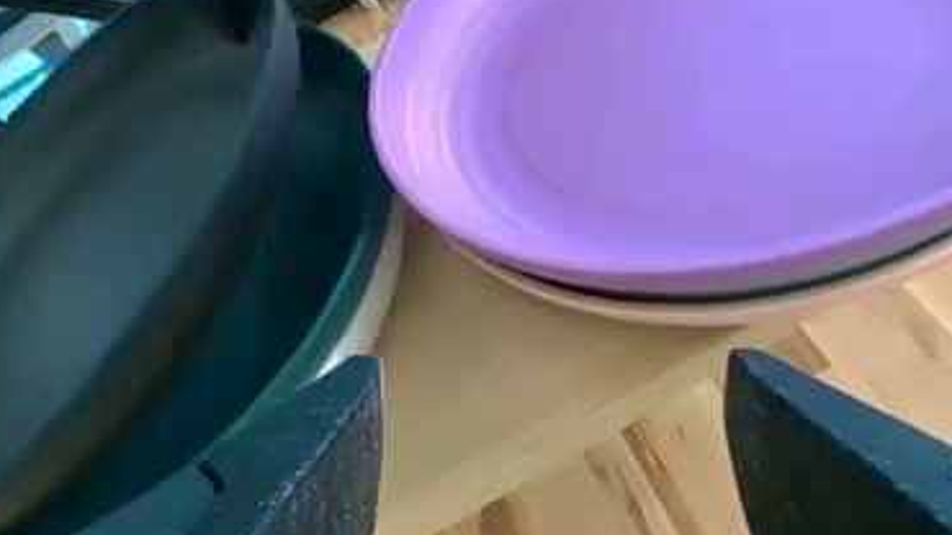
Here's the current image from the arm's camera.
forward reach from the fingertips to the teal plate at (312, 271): 127 mm
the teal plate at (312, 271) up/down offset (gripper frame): 36 mm down
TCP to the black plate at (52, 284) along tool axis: 160 mm
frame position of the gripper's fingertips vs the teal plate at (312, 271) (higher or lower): lower
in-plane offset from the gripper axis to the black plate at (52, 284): 153 mm left, 55 mm down
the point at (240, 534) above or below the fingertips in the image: below
